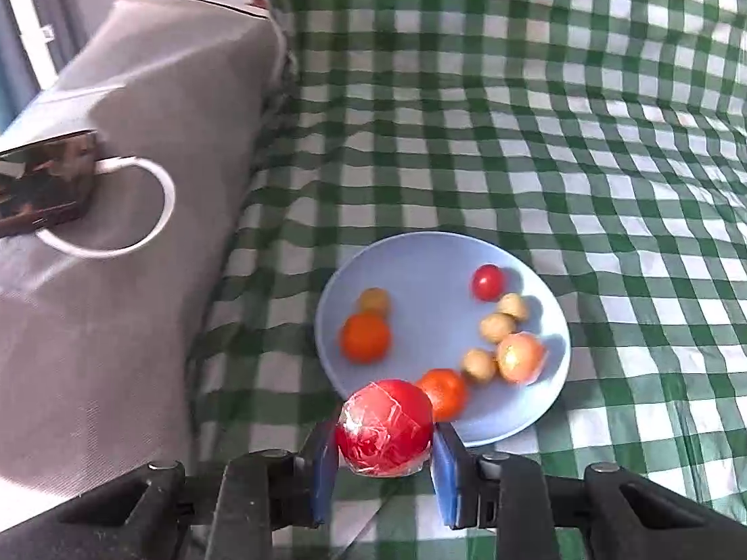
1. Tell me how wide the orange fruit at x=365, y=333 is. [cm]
3.8 centimetres
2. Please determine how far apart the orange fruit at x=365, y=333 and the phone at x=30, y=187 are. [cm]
25.1 centimetres
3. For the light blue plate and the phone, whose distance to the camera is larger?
the light blue plate
